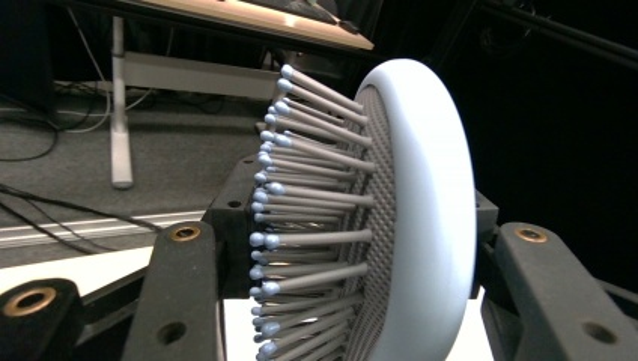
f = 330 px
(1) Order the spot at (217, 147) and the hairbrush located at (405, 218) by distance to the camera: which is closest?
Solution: I'd say the hairbrush located at (405, 218).
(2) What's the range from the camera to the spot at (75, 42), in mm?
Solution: Close to 1395 mm.
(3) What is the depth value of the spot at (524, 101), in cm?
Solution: Estimated at 107.9 cm.
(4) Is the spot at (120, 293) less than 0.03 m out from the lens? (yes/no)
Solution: No.
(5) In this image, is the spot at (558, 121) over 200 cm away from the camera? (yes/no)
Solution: No.
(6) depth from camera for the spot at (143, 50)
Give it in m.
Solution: Roughly 1.437 m from the viewpoint.
